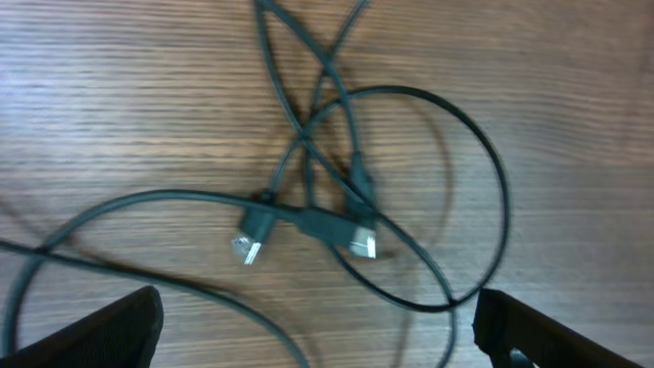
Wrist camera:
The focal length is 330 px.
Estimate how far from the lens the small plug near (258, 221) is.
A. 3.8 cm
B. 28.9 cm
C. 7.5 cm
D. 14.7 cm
D. 14.7 cm

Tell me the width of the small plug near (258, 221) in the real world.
1.3 cm

